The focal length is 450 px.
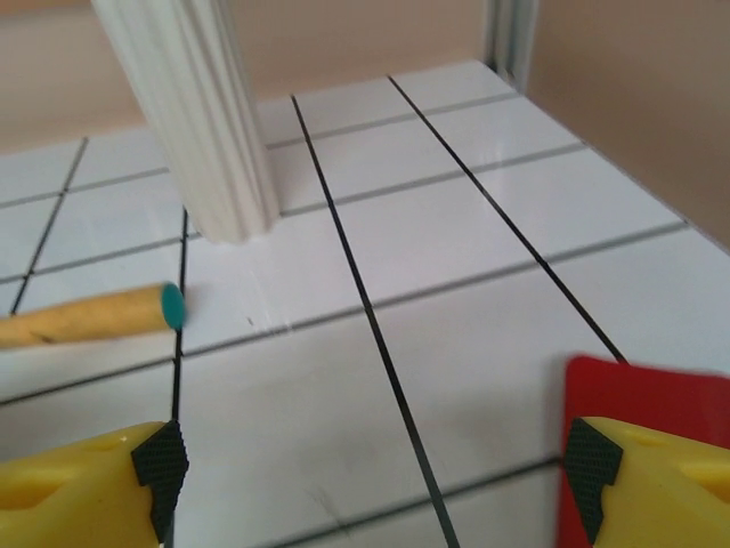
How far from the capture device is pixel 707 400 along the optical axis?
16.6cm

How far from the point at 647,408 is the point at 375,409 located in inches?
4.16

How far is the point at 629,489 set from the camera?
0.072 m

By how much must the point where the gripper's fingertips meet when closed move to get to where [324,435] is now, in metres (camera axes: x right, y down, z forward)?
(-0.019, 0.031, 0.096)

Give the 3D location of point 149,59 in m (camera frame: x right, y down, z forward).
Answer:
(-0.099, -0.101, 0.206)

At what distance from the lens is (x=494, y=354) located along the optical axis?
0.210m

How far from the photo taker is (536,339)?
0.213 m

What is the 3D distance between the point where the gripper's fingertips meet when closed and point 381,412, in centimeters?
10.4

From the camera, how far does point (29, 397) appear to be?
0.217 metres

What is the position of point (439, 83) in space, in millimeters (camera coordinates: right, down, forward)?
(73, -189, 437)

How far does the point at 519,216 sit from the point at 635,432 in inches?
8.53

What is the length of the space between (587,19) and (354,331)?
0.340 m

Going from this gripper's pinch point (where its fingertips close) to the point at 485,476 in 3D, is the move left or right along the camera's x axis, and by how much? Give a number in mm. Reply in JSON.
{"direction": "right", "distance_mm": 44}

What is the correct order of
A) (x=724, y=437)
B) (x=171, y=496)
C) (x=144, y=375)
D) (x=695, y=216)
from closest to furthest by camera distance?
(x=171, y=496)
(x=724, y=437)
(x=144, y=375)
(x=695, y=216)

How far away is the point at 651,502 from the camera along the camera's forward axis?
0.066m

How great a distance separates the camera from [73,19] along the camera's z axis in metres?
0.388

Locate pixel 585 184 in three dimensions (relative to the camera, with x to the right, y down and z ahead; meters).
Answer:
(0.147, -0.063, 0.298)

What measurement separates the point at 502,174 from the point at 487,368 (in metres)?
0.164

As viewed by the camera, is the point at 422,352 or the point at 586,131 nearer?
the point at 422,352

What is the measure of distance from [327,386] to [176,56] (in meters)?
0.167

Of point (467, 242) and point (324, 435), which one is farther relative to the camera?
point (467, 242)

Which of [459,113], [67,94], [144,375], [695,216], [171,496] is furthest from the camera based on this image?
[67,94]

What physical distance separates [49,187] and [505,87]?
0.406 metres

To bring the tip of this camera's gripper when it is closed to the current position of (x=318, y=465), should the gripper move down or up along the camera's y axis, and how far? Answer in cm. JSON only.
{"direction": "down", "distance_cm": 4.0}

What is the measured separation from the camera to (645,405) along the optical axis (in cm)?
16.9

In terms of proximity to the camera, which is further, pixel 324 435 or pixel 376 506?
pixel 324 435

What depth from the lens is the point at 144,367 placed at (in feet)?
0.733
